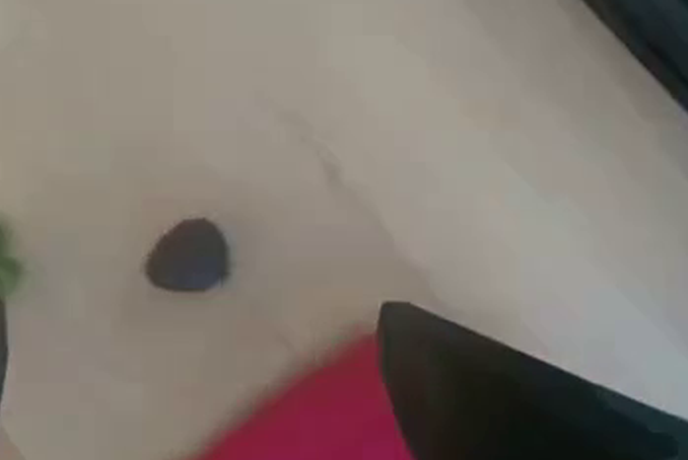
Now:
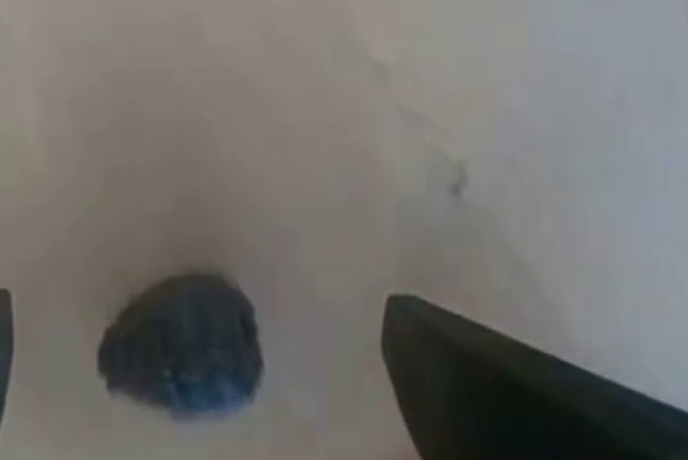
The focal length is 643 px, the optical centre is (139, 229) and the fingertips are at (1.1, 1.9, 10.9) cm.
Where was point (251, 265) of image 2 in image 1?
[222, 213]
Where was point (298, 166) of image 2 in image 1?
[246, 165]
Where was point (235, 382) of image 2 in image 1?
[215, 267]
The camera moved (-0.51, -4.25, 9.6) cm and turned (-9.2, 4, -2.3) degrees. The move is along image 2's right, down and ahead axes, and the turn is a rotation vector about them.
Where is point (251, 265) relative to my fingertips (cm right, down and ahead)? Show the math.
In image 1: (222, 213)
Lens distortion: small
Corrected for the turn = (222, 213) rotated by (9.2, -4, 2.3) degrees = (180, 111)
Shift in y = 111 - 265 = -154 px
Pixels from centre = 111 - 229 = -118 px
Depth = (focal length * move down - pixels from centre * move ahead) / shift = (643 * (-4.25) - (-118) * 9.6) / (-154) = (-2732.75 - (-1132.8)) / (-154) = -1599.95 / (-154) = 10.4 cm
Right of the camera = (x - centre x) * depth / focal length = (251 - 139) * 10.4 / 643 = 1.8 cm
Down from the camera = (y - centre y) * depth / focal length = (265 - 229) * 10.4 / 643 = 0.6 cm
From the fingertips = (right, down, depth) - fingertips = (1.8, 0.6, 10.4) - (1.1, 1.9, 10.9) = (0.7, -1.3, -0.5) cm
Is that point where the fingertips would close? maybe
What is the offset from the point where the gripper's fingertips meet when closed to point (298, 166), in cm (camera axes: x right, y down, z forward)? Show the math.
In image 1: (246, 165)
Lens distortion: small
Corrected for the turn = (246, 165) rotated by (9.2, -4, 2.3) degrees = (207, 63)
Shift in y = 63 - 166 = -103 px
Pixels from centre = 63 - 229 = -166 px
Depth = (focal length * move down - pixels from centre * move ahead) / shift = (643 * (-4.25) - (-166) * 9.6) / (-103) = (-2732.75 - (-1593.6)) / (-103) = -1139.15 / (-103) = 11.1 cm
Right of the camera = (x - centre x) * depth / focal length = (298 - 139) * 11.1 / 643 = 2.7 cm
Down from the camera = (y - centre y) * depth / focal length = (166 - 229) * 11.1 / 643 = -1.1 cm
From the fingertips = (right, down, depth) - fingertips = (2.7, -1.1, 11.1) - (1.1, 1.9, 10.9) = (1.6, -3.0, 0.2) cm
Is that point where the fingertips would close? no
